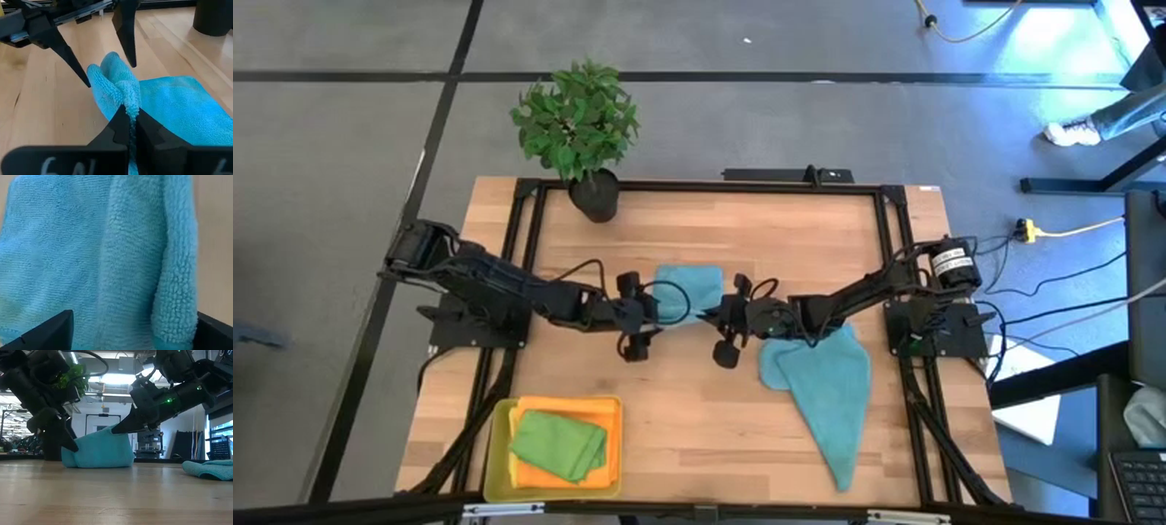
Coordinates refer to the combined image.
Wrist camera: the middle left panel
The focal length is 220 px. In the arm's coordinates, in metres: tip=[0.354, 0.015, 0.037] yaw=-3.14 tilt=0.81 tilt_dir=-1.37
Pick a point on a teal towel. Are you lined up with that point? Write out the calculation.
Teal towel: pixel (73, 263)
Spot straight below the gripper: (129, 324)
Error right in the picture ~ -0.047 m
Error up in the picture ~ 0.061 m
Picture right, in the arm's axes = (cos(yaw), sin(yaw)) = (cos(-3.14), sin(-3.14)) = (-1.000, -0.002)
Picture up, in the arm's axes = (-sin(yaw), cos(yaw)) = (0.002, -1.000)
Move = error right * picture right + error up * picture up = -0.047 * (-1.000, -0.002) + 0.061 * (0.002, -1.000) = (0.047, -0.061) m
Target = tip + move = (0.354, 0.015) + (0.047, -0.061) = (0.401, -0.046) m
Length of the move = sqrt(0.047**2 + (-0.061)**2) = 0.077 m
Lined up (within 0.02 m)? 0.077 >= 0.02, so no
